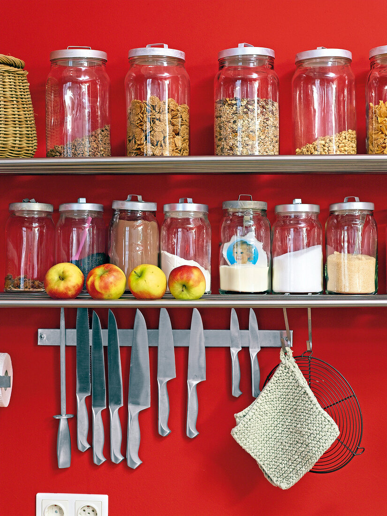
1. Need the serrated knife located at column 114, row 388's length. (in m)
0.33 meters
2. If I set the glass jar located at column 158, row 102 beside the silver jar lid located at column 156, row 51, which one is bigger?
the glass jar
3. The knife located at column 137, row 388 — real length, in m?
0.34 meters
4. In this image, is the knitted pot holder narrower than 0.1 meters? Yes or no?
no
